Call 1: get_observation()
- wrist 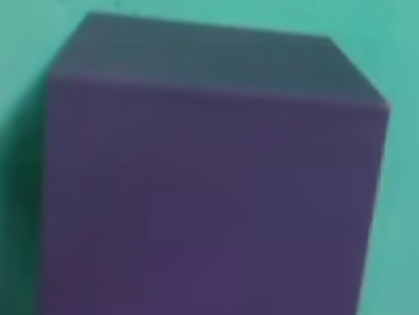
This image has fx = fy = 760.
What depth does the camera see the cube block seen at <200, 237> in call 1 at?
Looking through the camera, the cube block seen at <200, 237> in call 1 is about 12.6 cm away.
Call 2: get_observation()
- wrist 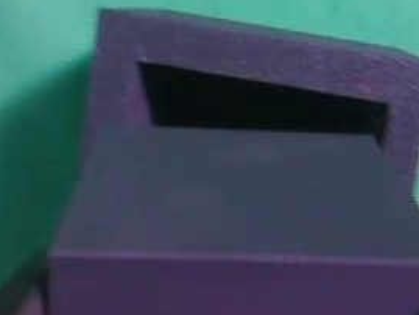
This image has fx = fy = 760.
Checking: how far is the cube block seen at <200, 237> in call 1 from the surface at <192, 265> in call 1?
A straight line from the cube block seen at <200, 237> in call 1 to the surface at <192, 265> in call 1 would be 0.5 cm long.
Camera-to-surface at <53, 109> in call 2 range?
In camera coordinates, the surface at <53, 109> in call 2 has a depth of 26.6 cm.
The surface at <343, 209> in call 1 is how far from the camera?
The surface at <343, 209> in call 1 lies at roughly 12.6 cm from the camera.
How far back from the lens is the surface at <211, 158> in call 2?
From where the picture was taken, the surface at <211, 158> in call 2 is about 14.2 cm away.
